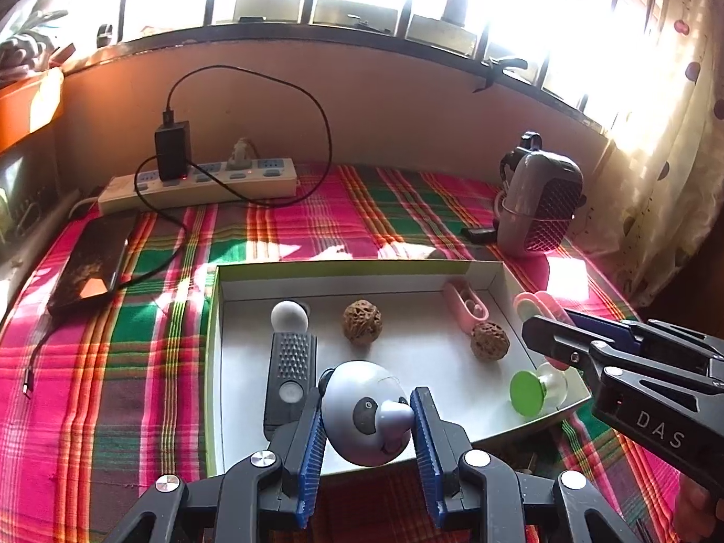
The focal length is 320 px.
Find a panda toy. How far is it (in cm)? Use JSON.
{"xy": [365, 414], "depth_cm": 10.4}
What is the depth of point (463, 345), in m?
0.242
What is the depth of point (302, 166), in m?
0.435
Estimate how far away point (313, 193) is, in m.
0.380
